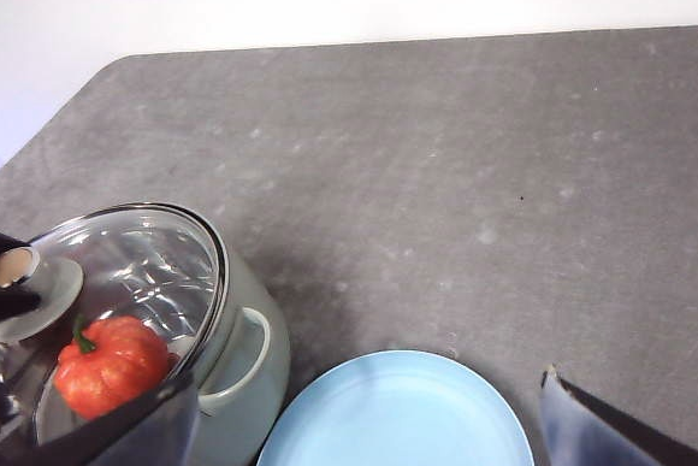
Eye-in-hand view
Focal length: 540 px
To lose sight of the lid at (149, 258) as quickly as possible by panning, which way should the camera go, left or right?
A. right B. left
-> A
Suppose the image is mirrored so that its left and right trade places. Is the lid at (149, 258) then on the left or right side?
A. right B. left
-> A
